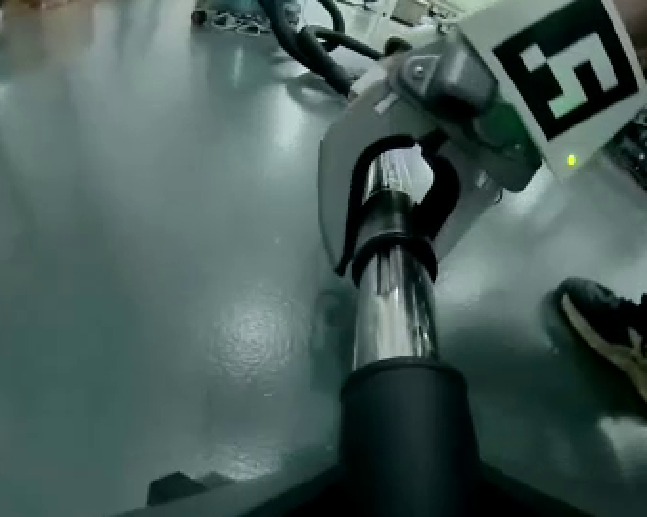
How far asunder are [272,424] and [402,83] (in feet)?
0.76

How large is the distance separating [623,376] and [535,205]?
42.6cm

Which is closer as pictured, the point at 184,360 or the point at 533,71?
the point at 533,71

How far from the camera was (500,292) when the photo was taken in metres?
0.34

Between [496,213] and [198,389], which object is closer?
[198,389]

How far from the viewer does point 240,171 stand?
0.39 metres

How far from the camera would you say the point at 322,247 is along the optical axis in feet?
1.07

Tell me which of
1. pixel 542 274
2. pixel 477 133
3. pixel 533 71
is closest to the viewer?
pixel 533 71

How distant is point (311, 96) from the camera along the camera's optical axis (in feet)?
2.00

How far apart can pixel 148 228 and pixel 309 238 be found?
0.17 metres

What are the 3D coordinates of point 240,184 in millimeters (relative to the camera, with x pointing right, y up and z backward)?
(-103, 91, -372)

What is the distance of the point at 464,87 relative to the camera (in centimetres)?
11.0

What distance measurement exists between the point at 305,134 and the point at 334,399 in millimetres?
419

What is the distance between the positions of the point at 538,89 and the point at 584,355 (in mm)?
403

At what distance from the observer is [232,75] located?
619mm

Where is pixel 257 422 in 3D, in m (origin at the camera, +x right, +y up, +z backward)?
(-0.055, -0.118, -0.198)

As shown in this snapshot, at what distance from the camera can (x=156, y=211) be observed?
1.053ft

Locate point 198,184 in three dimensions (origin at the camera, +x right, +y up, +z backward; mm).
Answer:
(-152, 90, -360)

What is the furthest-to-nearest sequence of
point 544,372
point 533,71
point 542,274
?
point 542,274 → point 544,372 → point 533,71

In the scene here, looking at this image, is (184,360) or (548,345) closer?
(184,360)

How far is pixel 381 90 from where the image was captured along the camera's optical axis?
0.14 meters

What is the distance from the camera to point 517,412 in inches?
8.74

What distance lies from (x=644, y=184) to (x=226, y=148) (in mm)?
3441
